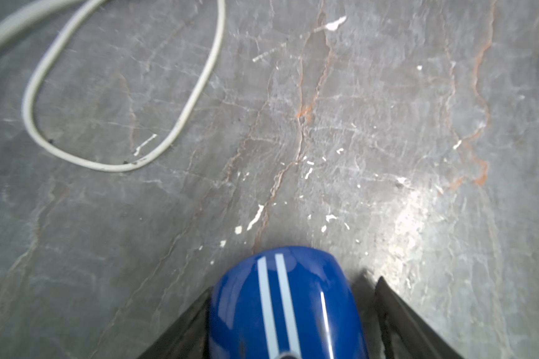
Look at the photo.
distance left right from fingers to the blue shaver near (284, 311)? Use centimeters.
0.4 centimeters to the left

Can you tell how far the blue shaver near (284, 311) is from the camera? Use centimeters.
6.9 centimeters

